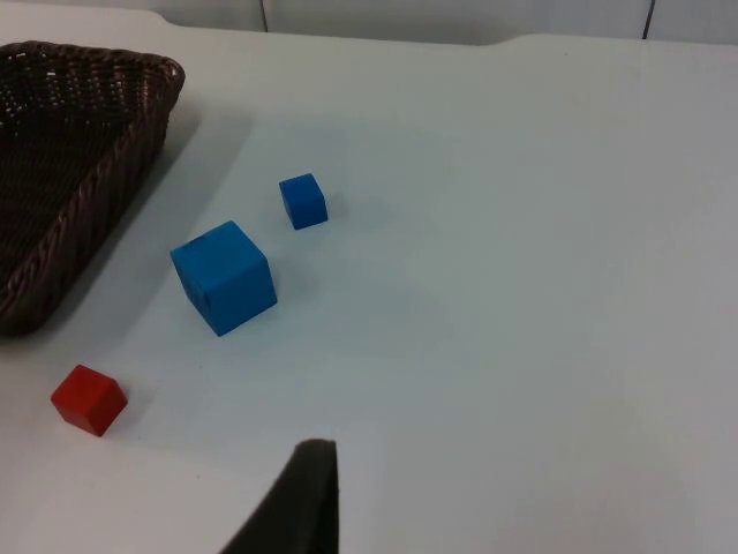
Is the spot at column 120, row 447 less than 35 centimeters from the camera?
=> No.
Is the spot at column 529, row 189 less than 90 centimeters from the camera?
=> Yes.
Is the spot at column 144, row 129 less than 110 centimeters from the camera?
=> Yes.
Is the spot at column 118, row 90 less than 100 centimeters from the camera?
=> Yes.
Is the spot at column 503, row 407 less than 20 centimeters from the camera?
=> No.
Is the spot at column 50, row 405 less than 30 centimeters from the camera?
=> No.
